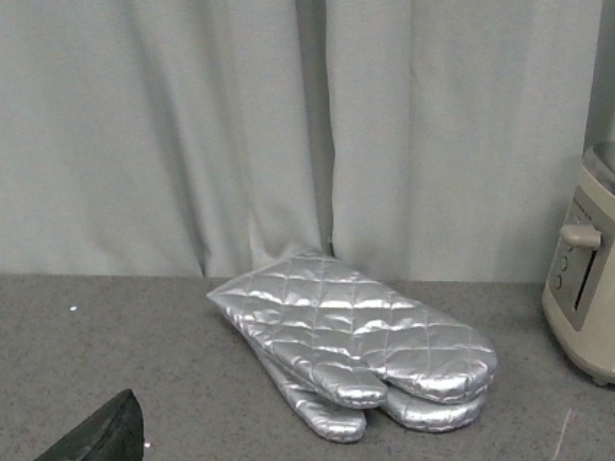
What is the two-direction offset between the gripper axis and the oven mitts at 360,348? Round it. Right: 0.02 m and down: 0.24 m.
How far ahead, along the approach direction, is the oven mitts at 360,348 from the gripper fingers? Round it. About 0.35 m.
